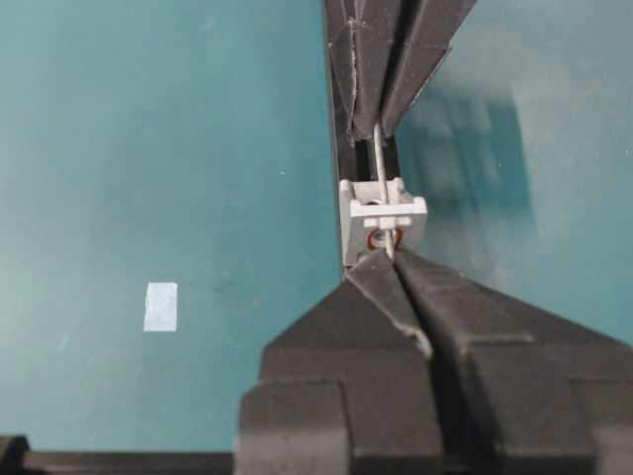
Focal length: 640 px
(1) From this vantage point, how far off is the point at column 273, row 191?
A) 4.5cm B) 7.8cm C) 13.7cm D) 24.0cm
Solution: D
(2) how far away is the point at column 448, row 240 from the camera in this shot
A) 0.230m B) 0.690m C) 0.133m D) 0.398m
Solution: A
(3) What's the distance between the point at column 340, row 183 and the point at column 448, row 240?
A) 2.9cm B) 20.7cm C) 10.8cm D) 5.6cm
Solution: D
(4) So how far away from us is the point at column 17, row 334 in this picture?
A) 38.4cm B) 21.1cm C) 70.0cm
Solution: B
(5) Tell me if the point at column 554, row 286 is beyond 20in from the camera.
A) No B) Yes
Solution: A
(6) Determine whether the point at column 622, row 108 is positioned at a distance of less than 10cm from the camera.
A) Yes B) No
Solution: B
